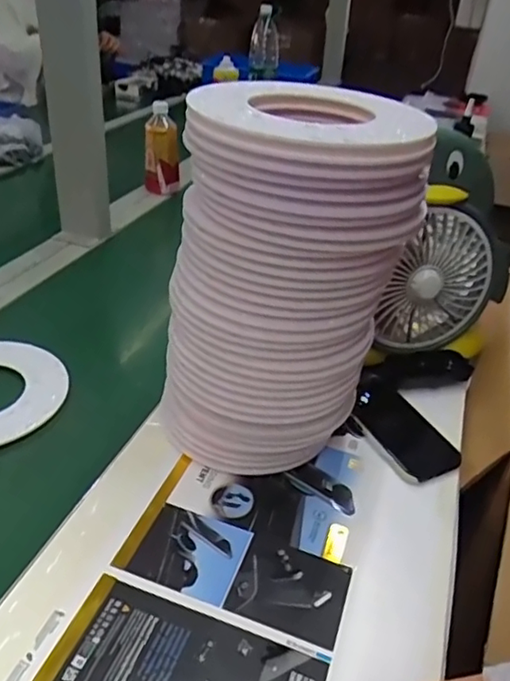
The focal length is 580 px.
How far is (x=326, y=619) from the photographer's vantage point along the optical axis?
0.477 metres

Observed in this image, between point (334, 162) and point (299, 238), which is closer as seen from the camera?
point (334, 162)

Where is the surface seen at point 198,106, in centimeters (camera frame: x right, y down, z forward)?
(-4.3, -17.6, 43.5)

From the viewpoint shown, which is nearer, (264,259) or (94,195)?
(264,259)

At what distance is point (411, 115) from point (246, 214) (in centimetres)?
19.1

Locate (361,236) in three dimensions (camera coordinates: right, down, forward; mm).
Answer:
(80, -78, 435)

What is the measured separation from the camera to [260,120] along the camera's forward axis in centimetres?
42.7

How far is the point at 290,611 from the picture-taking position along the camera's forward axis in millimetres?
481

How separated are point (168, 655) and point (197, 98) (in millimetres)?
425

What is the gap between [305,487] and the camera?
0.587m

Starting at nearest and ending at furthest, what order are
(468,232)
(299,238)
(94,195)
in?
1. (299,238)
2. (468,232)
3. (94,195)

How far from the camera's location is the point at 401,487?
593mm

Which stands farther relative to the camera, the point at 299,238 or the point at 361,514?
the point at 361,514

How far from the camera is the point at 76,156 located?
992 millimetres

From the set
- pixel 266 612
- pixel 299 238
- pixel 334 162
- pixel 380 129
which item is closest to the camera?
pixel 334 162

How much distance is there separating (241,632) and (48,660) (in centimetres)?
14.4

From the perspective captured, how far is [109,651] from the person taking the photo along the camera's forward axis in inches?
17.47

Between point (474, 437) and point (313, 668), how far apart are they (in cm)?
33.9

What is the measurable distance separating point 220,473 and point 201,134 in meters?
0.330

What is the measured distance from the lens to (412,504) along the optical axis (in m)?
0.570

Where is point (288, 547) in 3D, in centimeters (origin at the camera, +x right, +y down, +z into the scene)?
(3.1, 18.8, 53.2)

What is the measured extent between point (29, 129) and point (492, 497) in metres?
1.323

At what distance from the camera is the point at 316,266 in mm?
451
